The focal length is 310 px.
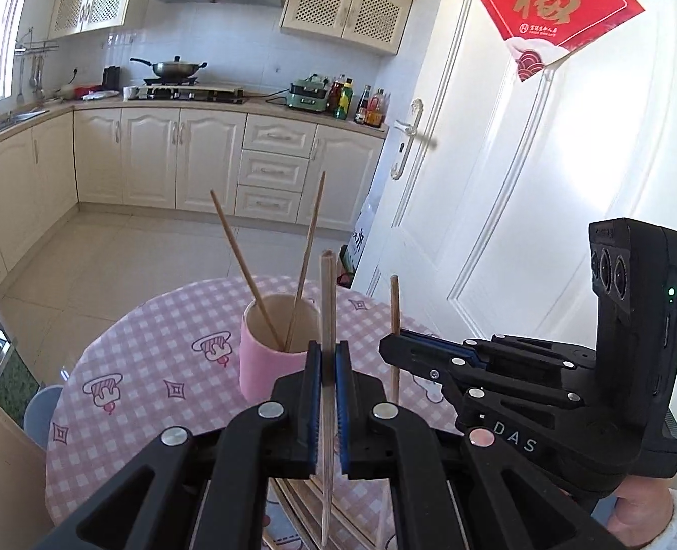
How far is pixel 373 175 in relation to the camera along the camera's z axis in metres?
1.86

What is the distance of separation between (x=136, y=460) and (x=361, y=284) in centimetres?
104.0

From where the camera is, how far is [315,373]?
3.77 inches

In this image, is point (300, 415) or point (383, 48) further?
point (383, 48)

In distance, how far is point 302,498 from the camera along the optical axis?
236mm

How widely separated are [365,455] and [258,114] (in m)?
1.79

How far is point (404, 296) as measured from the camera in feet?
2.72

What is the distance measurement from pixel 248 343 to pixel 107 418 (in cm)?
18.9

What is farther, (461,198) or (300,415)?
(461,198)

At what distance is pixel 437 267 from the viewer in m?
0.71

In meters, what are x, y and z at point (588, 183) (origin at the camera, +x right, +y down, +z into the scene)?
(0.381, -0.137, 0.343)

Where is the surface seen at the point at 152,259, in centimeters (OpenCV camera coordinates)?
(-99.9, -8.1, 145.6)

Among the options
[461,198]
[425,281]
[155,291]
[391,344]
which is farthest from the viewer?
[155,291]

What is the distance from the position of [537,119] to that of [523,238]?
22.1cm

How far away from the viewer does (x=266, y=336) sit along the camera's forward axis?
0.30 metres

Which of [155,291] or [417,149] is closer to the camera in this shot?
[417,149]

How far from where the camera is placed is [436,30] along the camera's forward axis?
629 millimetres

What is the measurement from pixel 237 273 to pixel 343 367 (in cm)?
155.5

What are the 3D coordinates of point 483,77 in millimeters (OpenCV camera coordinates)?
(321, -429, 525)

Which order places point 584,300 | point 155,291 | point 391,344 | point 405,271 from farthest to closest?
point 155,291, point 405,271, point 584,300, point 391,344

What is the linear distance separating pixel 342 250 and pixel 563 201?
1281mm

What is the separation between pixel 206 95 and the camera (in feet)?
5.00

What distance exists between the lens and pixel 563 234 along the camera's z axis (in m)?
0.40
